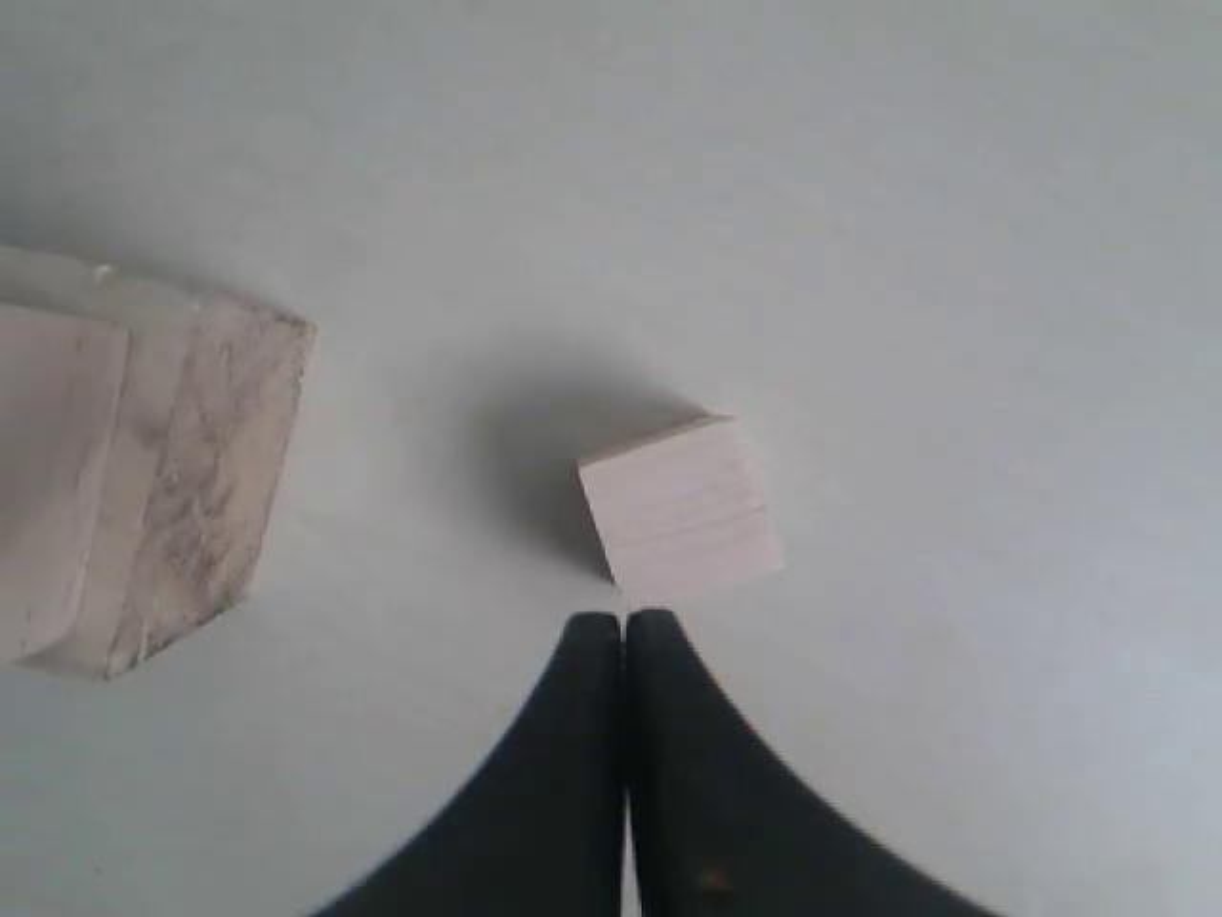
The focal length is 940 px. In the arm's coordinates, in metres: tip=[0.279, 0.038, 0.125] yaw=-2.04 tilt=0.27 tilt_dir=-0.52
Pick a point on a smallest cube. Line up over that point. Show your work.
Smallest cube: pixel (676, 505)
Going straight down, the gripper lands at: (600, 526)
Gap right in the picture ≈ 0.017 m
Gap up in the picture ≈ 0.005 m
Picture right, in the arm's axes = (cos(yaw), sin(yaw)) = (cos(-2.04), sin(-2.04)) = (-0.452, -0.892)
Picture up, in the arm's axes = (-sin(yaw), cos(yaw)) = (0.892, -0.452)
Move = gap right * picture right + gap up * picture up = 0.017 * (-0.452, -0.892) + 0.005 * (0.892, -0.452) = (-0.003, -0.017) m
New position = tip + move = (0.279, 0.038) + (-0.003, -0.017) = (0.276, 0.021) m
Length of the move = sqrt((-0.003)^2 + (-0.017)^2) = 0.017 m
Already lined up (within 0.02 m)? 0.017 < 0.02, so yes
